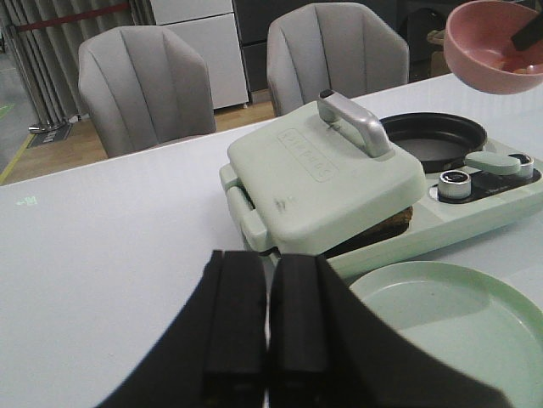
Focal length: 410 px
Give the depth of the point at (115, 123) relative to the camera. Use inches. About 61.7 inches.
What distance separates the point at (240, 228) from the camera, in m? About 0.468 meters.
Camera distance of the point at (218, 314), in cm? About 8.5 centimeters.
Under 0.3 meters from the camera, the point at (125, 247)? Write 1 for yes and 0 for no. 0
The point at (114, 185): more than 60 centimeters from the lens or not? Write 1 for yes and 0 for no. 1
